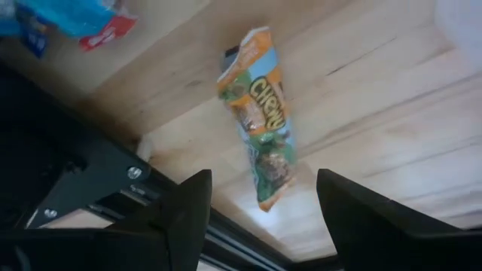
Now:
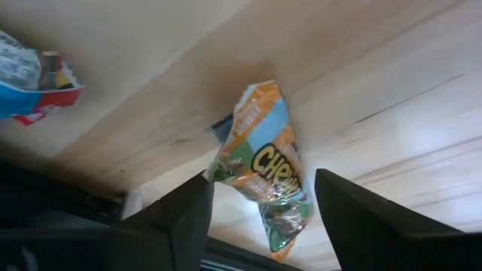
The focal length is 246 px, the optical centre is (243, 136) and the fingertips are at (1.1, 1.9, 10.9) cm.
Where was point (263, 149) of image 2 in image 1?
[258, 79]
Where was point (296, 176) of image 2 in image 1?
[281, 110]
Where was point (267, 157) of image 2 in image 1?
[261, 87]
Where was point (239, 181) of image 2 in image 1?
[239, 102]
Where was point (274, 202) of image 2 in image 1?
[263, 136]
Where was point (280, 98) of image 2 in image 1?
[272, 46]
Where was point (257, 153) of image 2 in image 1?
[254, 81]
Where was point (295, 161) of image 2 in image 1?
[281, 99]
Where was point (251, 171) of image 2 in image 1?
[248, 95]
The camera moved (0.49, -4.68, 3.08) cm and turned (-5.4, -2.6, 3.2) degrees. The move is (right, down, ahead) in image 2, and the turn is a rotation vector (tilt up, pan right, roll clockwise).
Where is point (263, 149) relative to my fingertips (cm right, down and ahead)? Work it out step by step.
Match in image 1: (258, 79)
Lens distortion: small
With the camera's turn undone = (258, 79) rotated by (5.4, 2.6, -3.2) degrees = (266, 53)
Disparity in y = 53 - 149 = -96 px
Pixels from centre = 53 - 136 = -83 px
Depth = (focal length · move down - pixels from centre · move ahead) / disparity = (246 · (-4.68) - (-83) · 3.08) / (-96) = (-1151.28 - (-255.64)) / (-96) = -895.64 / (-96) = 9.3 cm
Right of the camera = (x - centre x) · depth / focal length = (263 - 243) · 9.3 / 246 = 0.8 cm
Down from the camera = (y - centre y) · depth / focal length = (149 - 136) · 9.3 / 246 = 0.5 cm
From the fingertips = (right, down, depth) - fingertips = (0.8, 0.5, 9.3) - (1.1, 1.9, 10.9) = (-0.3, -1.4, -1.6) cm
Between the fingers? no
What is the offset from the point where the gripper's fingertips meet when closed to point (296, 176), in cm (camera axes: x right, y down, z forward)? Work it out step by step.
Match in image 1: (281, 110)
Lens distortion: small
With the camera's turn undone = (281, 110) rotated by (5.4, 2.6, -3.2) degrees = (291, 83)
Disparity in y = 83 - 176 = -93 px
Pixels from centre = 83 - 136 = -53 px
Depth = (focal length · move down - pixels from centre · move ahead) / disparity = (246 · (-4.68) - (-53) · 3.08) / (-93) = (-1151.28 - (-163.24)) / (-93) = -988.04 / (-93) = 10.6 cm
Right of the camera = (x - centre x) · depth / focal length = (296 - 243) · 10.6 / 246 = 2.3 cm
Down from the camera = (y - centre y) · depth / focal length = (176 - 136) · 10.6 / 246 = 1.7 cm
From the fingertips = (right, down, depth) - fingertips = (2.3, 1.7, 10.6) - (1.1, 1.9, 10.9) = (1.2, -0.2, -0.3) cm
Between the fingers? yes
